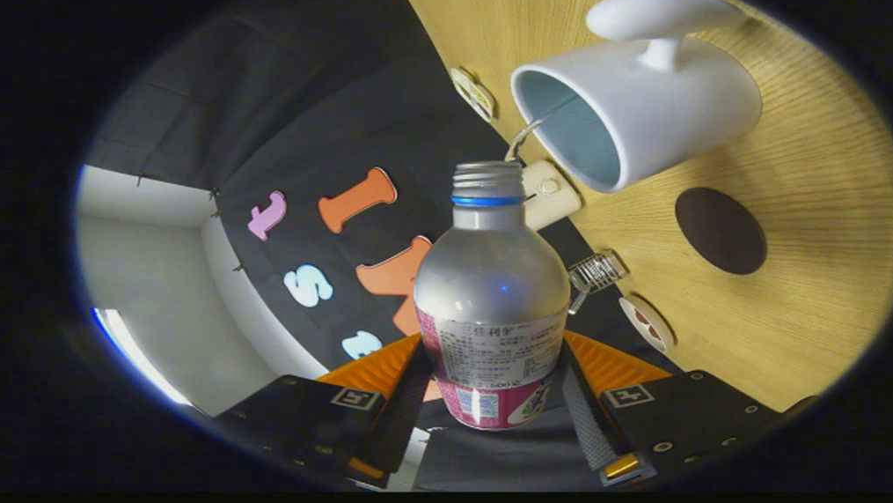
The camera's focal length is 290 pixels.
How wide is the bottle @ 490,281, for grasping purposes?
Around 6.0 cm, I'd say.
